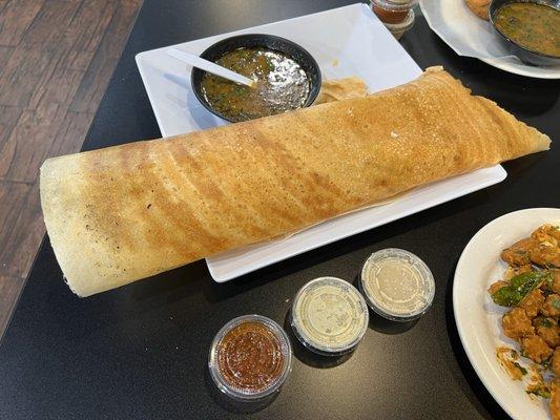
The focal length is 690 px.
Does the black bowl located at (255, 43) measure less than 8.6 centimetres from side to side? No.
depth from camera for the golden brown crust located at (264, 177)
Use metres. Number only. 0.585
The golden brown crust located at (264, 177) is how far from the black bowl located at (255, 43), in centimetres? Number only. 19.7
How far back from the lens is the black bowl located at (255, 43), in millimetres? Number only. 717
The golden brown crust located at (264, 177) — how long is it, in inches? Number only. 16.6
